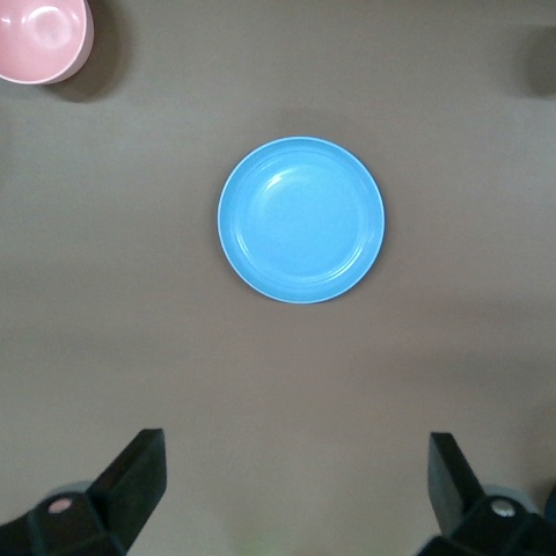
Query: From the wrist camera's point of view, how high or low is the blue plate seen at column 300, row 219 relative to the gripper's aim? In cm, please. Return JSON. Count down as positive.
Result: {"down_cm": -8.8}
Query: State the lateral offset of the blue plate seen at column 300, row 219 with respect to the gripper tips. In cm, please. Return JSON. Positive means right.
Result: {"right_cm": -2.2}
